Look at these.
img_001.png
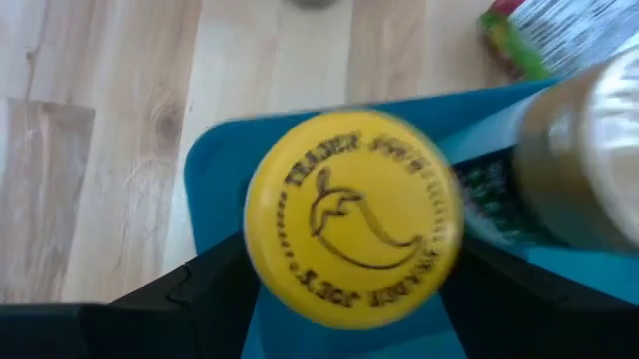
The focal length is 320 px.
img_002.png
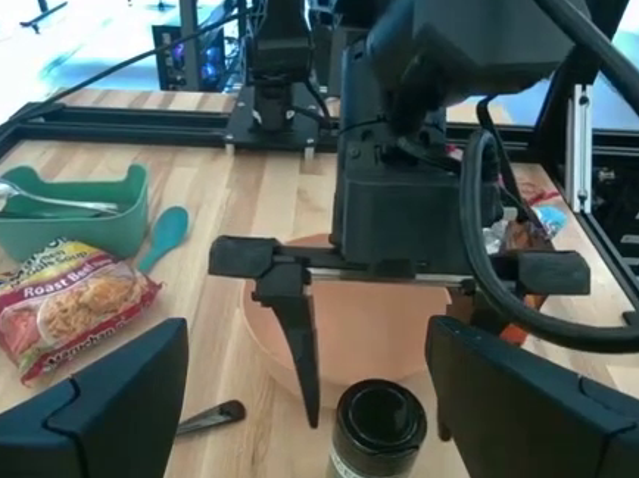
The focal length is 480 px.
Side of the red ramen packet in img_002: left.
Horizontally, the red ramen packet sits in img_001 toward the right.
